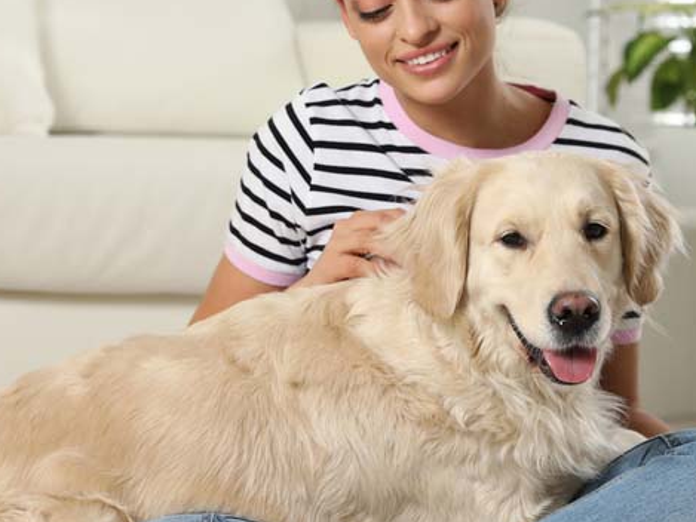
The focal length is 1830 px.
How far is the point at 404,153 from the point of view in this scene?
2220 mm

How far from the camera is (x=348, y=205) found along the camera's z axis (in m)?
2.21

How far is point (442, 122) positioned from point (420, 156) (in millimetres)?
51

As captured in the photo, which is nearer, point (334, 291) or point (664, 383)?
point (334, 291)

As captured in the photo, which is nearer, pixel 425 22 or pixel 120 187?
pixel 425 22

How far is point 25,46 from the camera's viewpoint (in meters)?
3.51

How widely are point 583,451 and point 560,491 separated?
6 cm

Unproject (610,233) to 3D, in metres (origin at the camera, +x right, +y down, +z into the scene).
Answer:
(0.26, -0.03, 1.84)

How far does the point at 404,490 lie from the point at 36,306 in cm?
122

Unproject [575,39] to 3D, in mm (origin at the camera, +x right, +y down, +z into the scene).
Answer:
(440, -431, 3549)

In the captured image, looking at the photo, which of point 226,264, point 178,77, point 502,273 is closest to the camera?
point 502,273

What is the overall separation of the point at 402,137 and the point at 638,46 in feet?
7.04

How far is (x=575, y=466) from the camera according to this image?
1945mm

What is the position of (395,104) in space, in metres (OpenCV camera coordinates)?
(0.06, -0.19, 2.27)

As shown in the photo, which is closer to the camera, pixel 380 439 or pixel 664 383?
pixel 380 439

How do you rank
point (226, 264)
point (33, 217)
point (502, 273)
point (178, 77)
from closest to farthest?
point (502, 273) < point (226, 264) < point (33, 217) < point (178, 77)

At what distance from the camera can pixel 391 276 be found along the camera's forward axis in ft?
6.46

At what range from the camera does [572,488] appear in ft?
6.54

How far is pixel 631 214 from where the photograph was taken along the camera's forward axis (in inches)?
73.7

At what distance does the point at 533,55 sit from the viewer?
3445mm

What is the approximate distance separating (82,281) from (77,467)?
1.10 metres

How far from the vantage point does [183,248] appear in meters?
3.00

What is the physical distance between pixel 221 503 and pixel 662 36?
2.64 m
